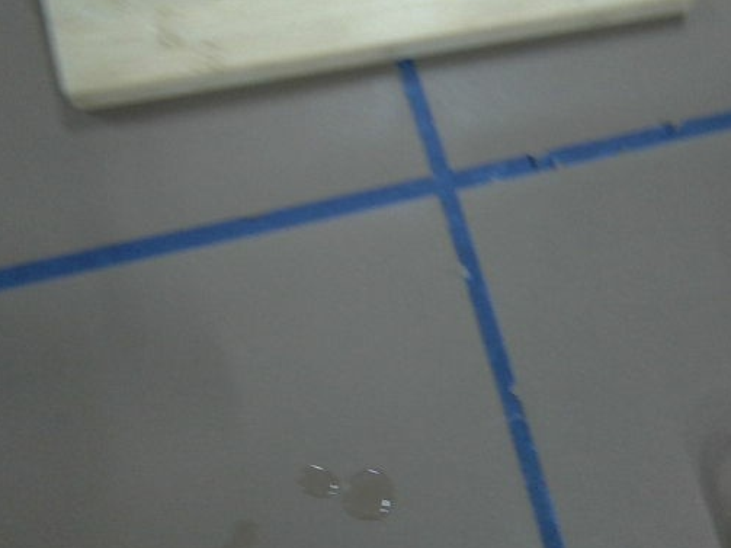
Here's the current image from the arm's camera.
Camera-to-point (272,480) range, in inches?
12.0 in

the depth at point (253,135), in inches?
13.1 in

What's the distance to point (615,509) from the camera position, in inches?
12.7 in

